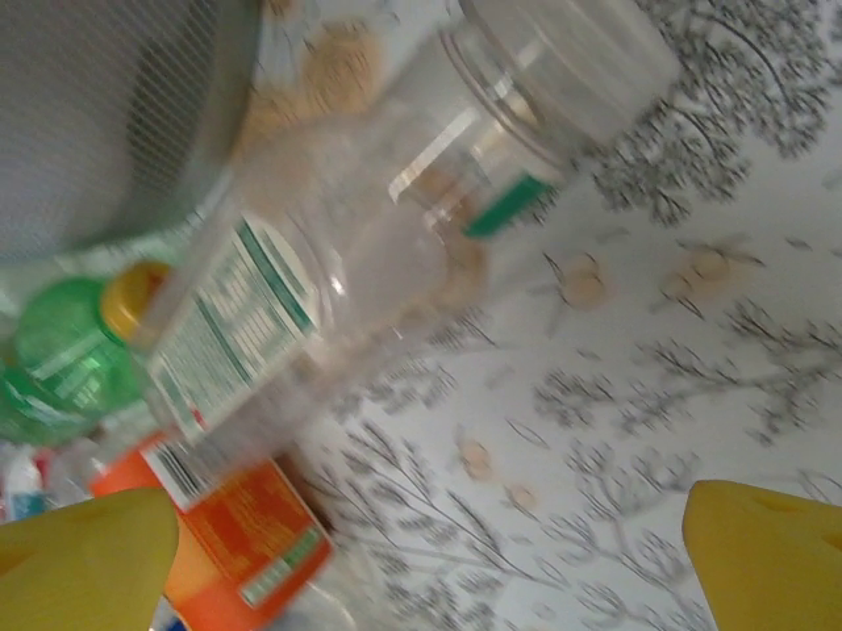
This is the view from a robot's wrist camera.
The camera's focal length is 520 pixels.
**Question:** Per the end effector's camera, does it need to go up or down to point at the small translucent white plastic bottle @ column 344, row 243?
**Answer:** up

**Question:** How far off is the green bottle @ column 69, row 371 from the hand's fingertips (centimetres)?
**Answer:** 17.8 centimetres

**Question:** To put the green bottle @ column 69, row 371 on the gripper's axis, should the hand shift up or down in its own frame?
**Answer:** down

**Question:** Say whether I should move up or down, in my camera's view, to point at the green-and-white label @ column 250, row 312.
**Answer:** up

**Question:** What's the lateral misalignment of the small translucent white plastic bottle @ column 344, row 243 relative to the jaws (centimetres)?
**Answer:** 1.8 centimetres left

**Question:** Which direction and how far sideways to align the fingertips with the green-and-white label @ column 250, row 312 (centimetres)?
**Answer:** 4.1 centimetres left

